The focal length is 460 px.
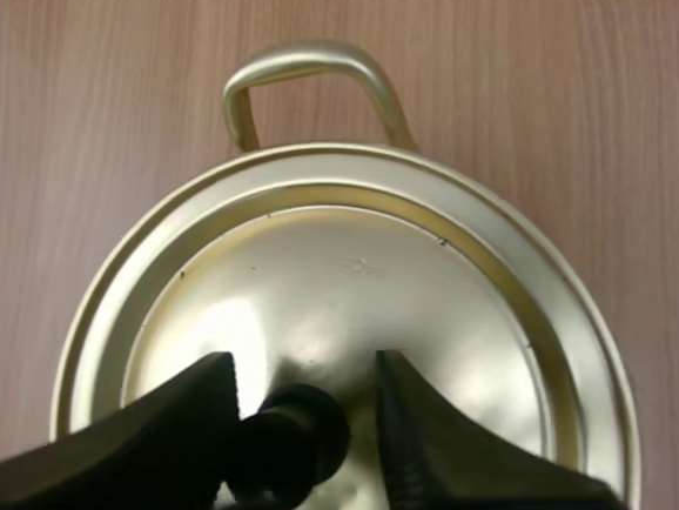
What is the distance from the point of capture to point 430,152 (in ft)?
0.599

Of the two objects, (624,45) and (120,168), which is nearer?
(624,45)

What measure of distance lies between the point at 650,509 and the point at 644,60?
0.163 m

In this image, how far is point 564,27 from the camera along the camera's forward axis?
0.172 meters

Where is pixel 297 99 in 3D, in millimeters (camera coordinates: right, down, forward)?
(-18, -67, 198)

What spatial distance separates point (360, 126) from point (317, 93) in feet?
0.080

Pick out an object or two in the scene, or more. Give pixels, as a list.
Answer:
- knob (291, 435)

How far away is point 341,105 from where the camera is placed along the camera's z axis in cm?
19.3

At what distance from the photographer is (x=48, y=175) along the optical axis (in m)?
0.230

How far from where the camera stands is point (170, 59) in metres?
0.215

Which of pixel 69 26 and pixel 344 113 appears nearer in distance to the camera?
pixel 344 113

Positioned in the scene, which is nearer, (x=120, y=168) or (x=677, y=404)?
(x=677, y=404)

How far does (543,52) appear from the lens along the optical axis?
0.569 feet

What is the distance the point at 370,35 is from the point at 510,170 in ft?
0.268

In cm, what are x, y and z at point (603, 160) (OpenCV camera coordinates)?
(9.9, -3.5, 16.6)

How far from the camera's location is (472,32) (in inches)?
7.11

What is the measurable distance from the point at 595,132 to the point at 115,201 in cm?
21.0

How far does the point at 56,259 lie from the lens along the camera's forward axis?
0.742 feet
